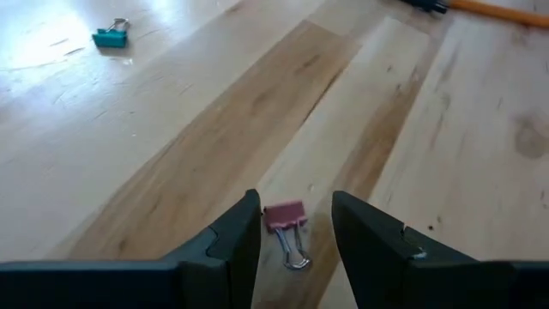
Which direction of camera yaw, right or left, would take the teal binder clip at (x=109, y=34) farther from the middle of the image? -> Right
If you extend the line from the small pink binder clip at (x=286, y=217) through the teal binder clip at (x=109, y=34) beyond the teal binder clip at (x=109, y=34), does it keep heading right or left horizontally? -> Left
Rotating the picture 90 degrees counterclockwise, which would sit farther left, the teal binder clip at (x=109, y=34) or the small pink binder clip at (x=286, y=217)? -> The teal binder clip
